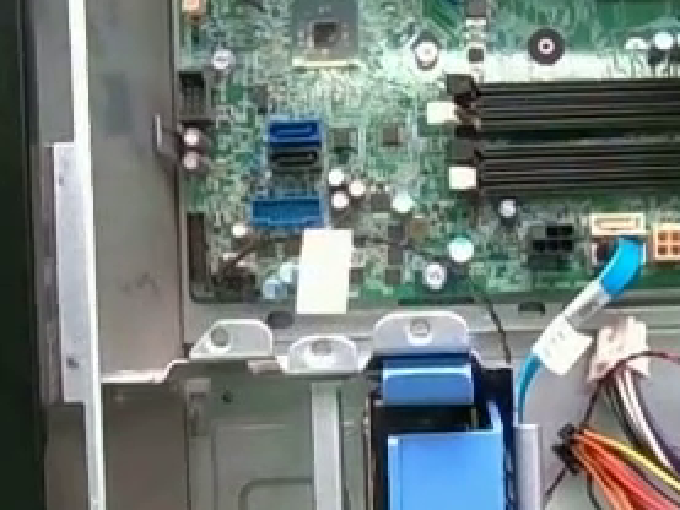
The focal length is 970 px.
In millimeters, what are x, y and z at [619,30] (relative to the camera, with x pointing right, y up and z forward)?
(93, 74, 321)

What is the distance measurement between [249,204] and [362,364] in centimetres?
14.9

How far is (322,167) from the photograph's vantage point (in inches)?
12.75

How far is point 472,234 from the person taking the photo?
12.52 inches

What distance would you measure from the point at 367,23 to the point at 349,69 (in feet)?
0.05

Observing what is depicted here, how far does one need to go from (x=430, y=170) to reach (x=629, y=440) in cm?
10.9

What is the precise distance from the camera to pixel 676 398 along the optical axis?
12.45 inches

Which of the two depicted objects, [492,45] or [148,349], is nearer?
[148,349]

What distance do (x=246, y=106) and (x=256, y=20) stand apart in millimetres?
29

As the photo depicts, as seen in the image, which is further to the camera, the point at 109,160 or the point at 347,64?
the point at 347,64

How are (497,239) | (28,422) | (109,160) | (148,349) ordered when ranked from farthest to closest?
(497,239) > (148,349) > (109,160) > (28,422)

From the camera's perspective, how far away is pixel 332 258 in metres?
0.26

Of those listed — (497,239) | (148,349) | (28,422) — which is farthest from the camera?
(497,239)

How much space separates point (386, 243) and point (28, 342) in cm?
16.8

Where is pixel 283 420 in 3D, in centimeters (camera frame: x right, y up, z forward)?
(-1.9, -5.7, 33.4)

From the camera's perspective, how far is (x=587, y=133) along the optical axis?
31.5 cm

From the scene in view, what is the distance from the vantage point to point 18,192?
171 millimetres

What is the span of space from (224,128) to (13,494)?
183 millimetres

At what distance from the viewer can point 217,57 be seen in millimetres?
329

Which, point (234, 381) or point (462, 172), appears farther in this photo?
point (234, 381)

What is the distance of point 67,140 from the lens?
0.18 m

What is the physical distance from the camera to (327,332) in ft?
1.06

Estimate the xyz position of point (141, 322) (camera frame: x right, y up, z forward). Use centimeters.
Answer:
(-5.7, -2.0, 29.1)
